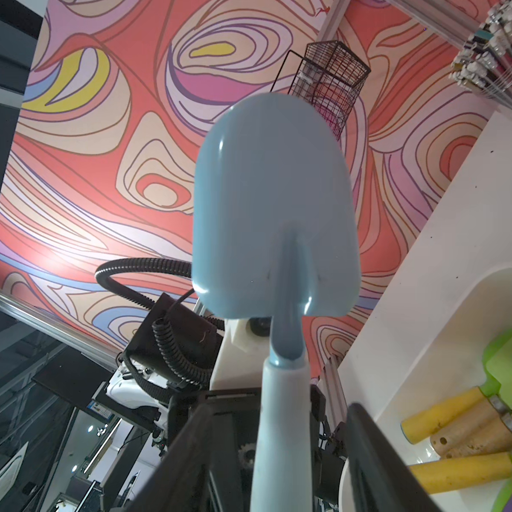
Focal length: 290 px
Input: how to center the jaws on the wooden handle at pixel [426, 422]? left or right, up or down, how much
Use millimeters. Answer in JSON. Positive means left and down.
Output: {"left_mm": -173, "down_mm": 224}
Input: How far into the scene is the wooden handle at pixel [426, 422], counting from the camera (millimeters)? Answer in JSON.
Output: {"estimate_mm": 335}
